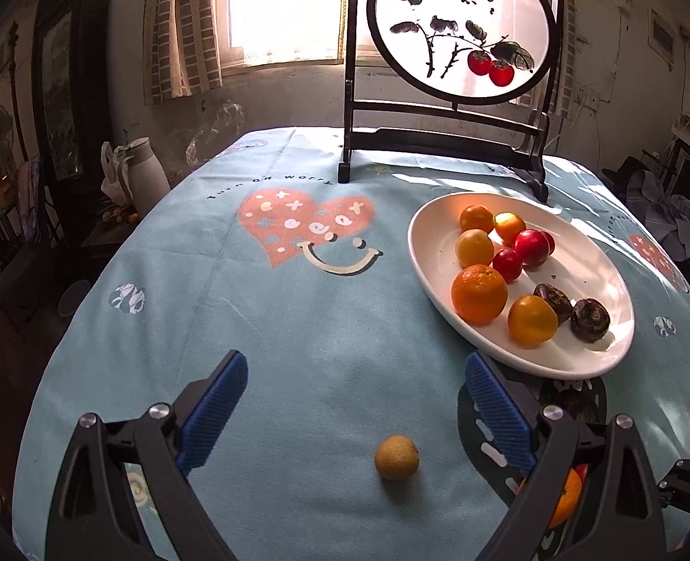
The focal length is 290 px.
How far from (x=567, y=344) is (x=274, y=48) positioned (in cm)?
114.4

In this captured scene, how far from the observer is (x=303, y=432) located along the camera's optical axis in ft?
0.53

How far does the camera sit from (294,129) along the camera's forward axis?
23.24 inches

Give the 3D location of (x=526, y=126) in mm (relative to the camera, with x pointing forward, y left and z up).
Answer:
(378, -315, 267)

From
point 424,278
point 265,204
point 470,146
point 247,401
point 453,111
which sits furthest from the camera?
point 470,146

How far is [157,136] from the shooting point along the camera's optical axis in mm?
982

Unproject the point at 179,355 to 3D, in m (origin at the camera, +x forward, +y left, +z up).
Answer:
(0.190, 0.128, -0.058)

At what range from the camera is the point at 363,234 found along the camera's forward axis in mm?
303

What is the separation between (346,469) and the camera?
0.476ft

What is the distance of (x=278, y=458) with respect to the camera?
14.8 centimetres

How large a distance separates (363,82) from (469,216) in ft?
2.87

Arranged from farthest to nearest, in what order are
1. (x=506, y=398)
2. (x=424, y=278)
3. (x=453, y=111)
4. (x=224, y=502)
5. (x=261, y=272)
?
(x=453, y=111), (x=261, y=272), (x=424, y=278), (x=224, y=502), (x=506, y=398)

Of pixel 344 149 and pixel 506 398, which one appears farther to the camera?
pixel 344 149

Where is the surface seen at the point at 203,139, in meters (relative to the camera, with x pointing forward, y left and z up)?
(0.868, 0.521, 0.508)

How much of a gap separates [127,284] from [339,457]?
0.824 ft

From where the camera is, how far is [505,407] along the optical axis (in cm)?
7.6

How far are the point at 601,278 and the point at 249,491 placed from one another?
0.39 m

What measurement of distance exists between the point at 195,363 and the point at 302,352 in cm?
8.3

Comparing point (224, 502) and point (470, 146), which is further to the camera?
point (470, 146)

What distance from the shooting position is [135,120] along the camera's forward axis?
3.015 feet

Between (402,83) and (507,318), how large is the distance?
3.232 ft

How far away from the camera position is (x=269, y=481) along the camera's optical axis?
137mm
